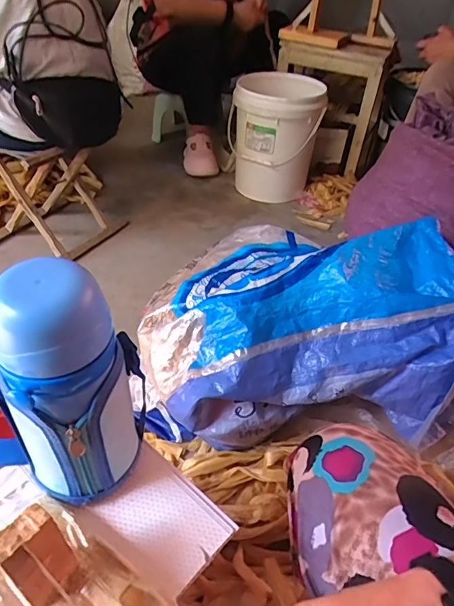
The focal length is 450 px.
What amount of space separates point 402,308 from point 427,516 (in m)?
0.33

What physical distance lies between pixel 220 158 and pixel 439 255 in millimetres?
1124

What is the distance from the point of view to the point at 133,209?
4.804ft

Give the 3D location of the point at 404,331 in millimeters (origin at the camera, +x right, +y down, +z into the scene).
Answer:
(263, 42, 671)

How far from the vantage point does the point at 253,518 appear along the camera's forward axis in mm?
698

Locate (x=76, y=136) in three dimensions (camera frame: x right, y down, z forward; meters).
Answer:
(-0.358, -0.395, 1.077)

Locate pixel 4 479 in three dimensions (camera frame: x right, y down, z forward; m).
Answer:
(-0.198, 0.157, 0.403)

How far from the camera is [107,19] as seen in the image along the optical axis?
2249 millimetres

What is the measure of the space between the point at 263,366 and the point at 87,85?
2.595 feet

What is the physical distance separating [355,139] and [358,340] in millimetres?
1064

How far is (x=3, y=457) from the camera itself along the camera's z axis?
0.42 meters

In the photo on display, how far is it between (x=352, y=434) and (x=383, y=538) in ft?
0.29

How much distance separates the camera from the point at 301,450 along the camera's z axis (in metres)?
0.44

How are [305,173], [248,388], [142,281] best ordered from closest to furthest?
[248,388] → [142,281] → [305,173]

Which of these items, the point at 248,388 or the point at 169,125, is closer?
the point at 248,388

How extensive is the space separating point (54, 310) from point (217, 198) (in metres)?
1.30

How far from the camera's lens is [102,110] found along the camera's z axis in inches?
43.07

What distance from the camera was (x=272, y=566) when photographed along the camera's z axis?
2.136 ft

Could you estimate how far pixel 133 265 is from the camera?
1.24 metres

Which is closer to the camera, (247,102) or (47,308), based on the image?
(47,308)

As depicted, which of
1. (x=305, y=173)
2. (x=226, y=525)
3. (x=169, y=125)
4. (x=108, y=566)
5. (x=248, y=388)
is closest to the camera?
(x=108, y=566)

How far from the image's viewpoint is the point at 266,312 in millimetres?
697

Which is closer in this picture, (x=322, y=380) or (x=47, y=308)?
(x=47, y=308)
